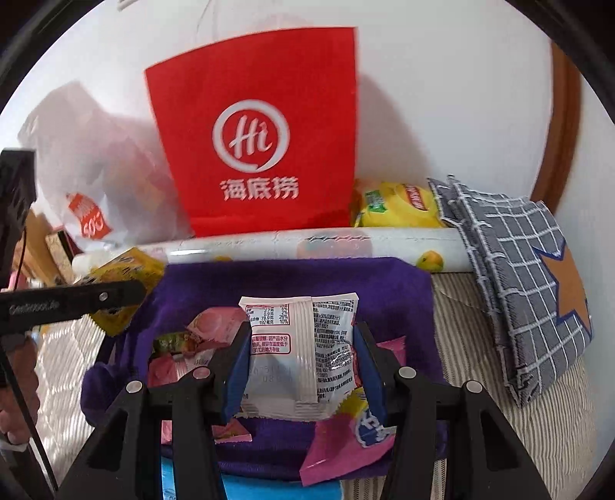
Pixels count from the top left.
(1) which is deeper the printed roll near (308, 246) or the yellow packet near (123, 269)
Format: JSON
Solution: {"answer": "printed roll"}
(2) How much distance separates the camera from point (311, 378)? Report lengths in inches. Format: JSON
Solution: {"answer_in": 3.9}
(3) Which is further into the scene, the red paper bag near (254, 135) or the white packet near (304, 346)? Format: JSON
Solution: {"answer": "red paper bag"}
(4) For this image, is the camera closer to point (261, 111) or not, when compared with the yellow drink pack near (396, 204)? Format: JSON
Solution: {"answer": true}
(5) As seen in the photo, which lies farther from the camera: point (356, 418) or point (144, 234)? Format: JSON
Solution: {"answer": "point (144, 234)"}
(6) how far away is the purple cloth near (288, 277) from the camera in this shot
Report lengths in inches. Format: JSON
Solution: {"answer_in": 10.3}
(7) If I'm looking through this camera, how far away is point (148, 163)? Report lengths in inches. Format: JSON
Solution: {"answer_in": 10.8}
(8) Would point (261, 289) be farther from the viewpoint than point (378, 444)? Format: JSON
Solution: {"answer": true}
